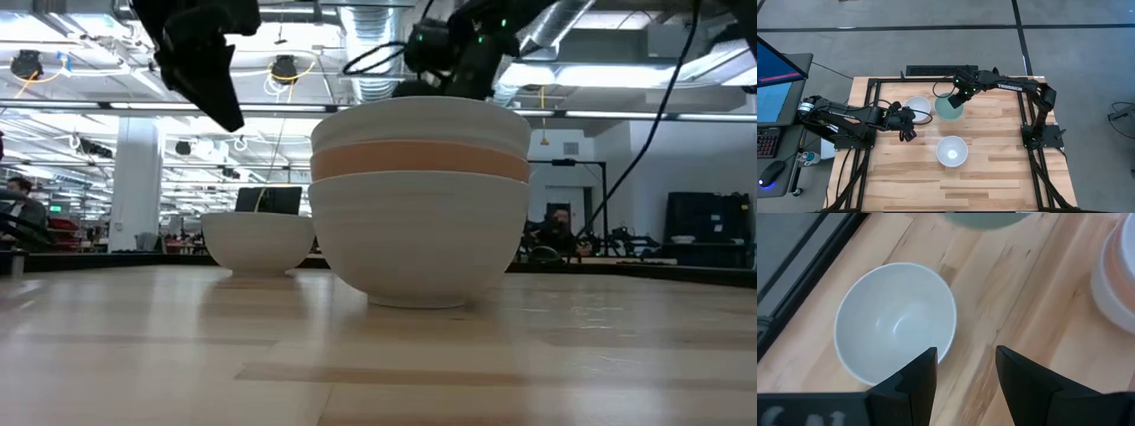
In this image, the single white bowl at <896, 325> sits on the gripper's left.
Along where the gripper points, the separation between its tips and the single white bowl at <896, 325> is 7 in.
